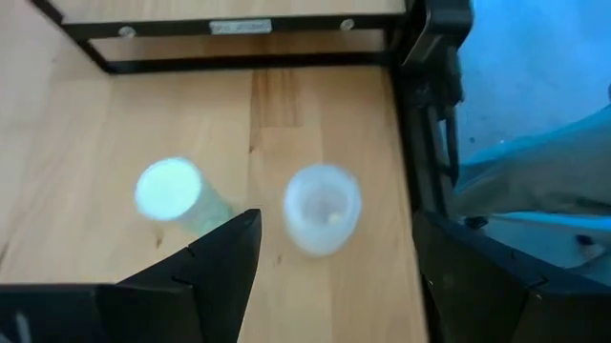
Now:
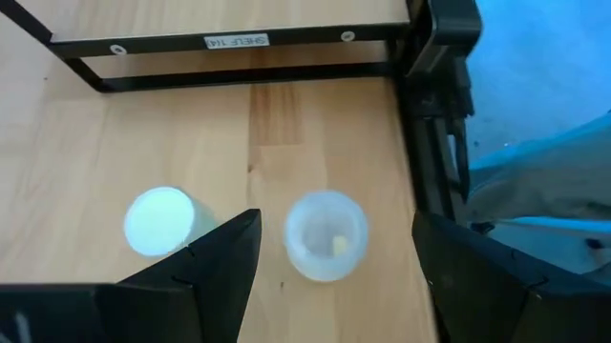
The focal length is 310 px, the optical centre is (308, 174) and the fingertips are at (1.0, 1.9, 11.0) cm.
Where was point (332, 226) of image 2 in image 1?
[328, 199]
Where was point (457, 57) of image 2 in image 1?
[449, 47]
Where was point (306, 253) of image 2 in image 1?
[304, 226]
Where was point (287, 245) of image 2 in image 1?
[286, 218]
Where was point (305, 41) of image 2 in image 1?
[306, 28]
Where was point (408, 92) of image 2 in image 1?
[402, 80]
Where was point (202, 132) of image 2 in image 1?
[206, 115]
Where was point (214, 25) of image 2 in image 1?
[220, 10]
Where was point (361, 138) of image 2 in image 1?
[357, 124]
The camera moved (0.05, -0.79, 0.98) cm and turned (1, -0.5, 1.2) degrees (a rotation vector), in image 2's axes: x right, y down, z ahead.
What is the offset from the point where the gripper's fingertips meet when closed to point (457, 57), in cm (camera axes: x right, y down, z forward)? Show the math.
In image 1: (449, 47)
Lens distortion: small
With the camera's turn undone = (449, 47) rotated by (-1, 0.5, -1.2) degrees = (449, 50)
Parallax in x = 449 − 457 = -8 px, too small to triangulate
Estimated depth ≈ 16.2 cm
Right of the camera = (x − centre x) × depth / focal length = (457 − 308) × 16.2 / 310 = 7.8 cm
Down from the camera = (y − centre y) × depth / focal length = (57 − 174) × 16.2 / 310 = -6.1 cm
Offset = (right, down, depth) − fingertips = (7.8, -6.1, 16.2) − (1.0, 1.9, 11.0) = (6.8, -8.0, 5.2) cm
Between the fingers? no
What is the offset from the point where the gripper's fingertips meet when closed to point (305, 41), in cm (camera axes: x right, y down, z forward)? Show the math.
In image 1: (306, 28)
Lens distortion: small
With the camera's turn undone = (306, 28) rotated by (-1, 0.5, -1.2) degrees = (306, 35)
Parallax in y = 35 − 41 = -6 px, too small to triangulate
Estimated depth ≈ 17.6 cm
Right of the camera = (x − centre x) × depth / focal length = (305 − 308) × 17.6 / 310 = -0.2 cm
Down from the camera = (y − centre y) × depth / focal length = (41 − 174) × 17.6 / 310 = -7.6 cm
Offset = (right, down, depth) − fingertips = (-0.2, -7.6, 17.6) − (1.0, 1.9, 11.0) = (-1.2, -9.5, 6.6) cm
Between the fingers? no
